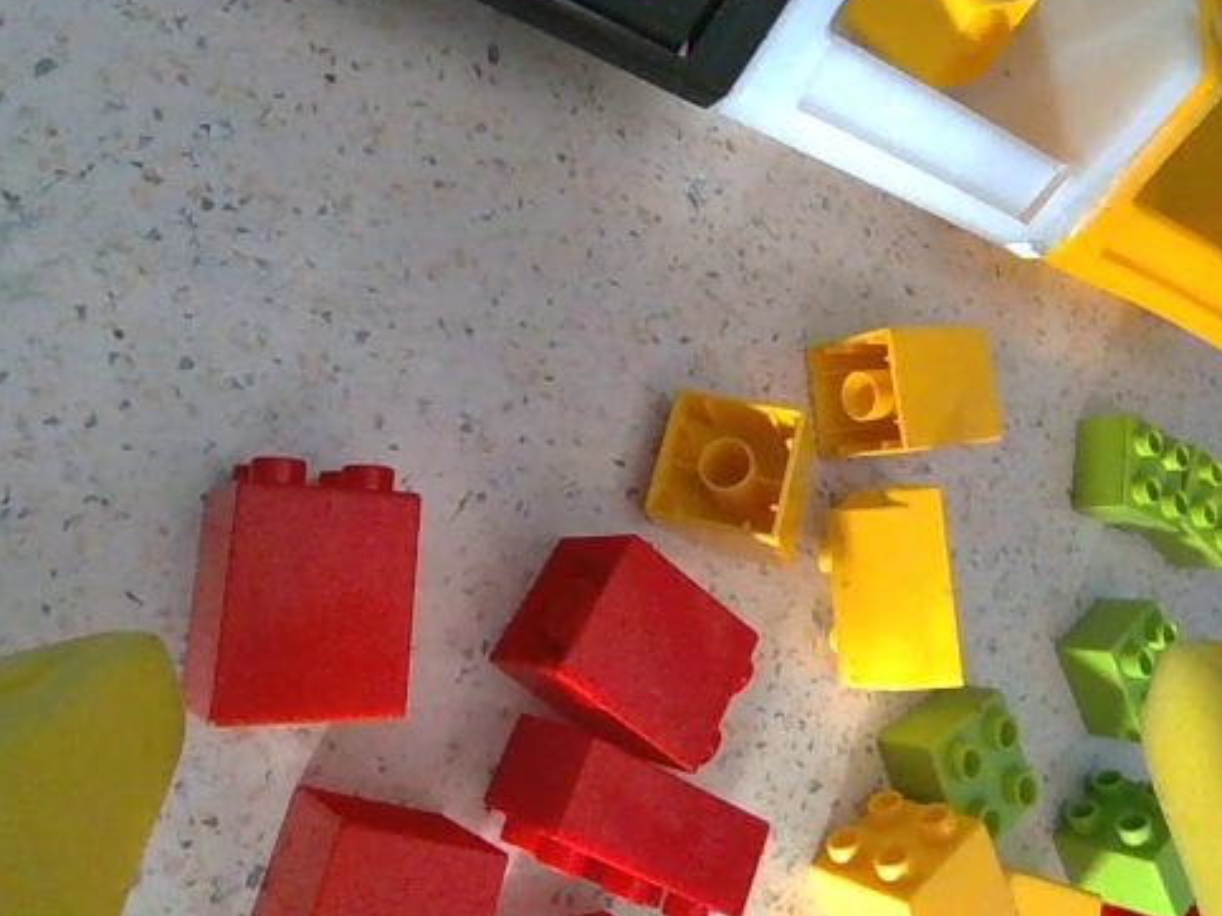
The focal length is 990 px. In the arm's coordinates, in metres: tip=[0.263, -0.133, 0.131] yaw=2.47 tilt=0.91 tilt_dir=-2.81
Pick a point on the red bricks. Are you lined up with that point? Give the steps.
Red bricks: pixel (621, 646)
Spot straight below the gripper: (357, 640)
Offset right in the picture ≈ 0.052 m
Offset up in the picture ≈ -0.002 m
Picture right, in the arm's axes = (cos(yaw), sin(yaw)) = (cos(2.47), sin(2.47)) = (-0.783, 0.622)
Picture up, in the arm's axes = (-sin(yaw), cos(yaw)) = (-0.622, -0.783)
Move = offset right × picture right + offset up × picture up = 0.052 × (-0.783, 0.622) + (-0.002) × (-0.622, -0.783) = (-0.039, 0.034) m
Goal = tip + move = (0.263, -0.133) + (-0.039, 0.034) = (0.224, -0.099) m
Length of the move = √((-0.039)² + 0.034²) = 0.052 m
Lined up (within 0.02 m)? 0.052 ≥ 0.02, so no
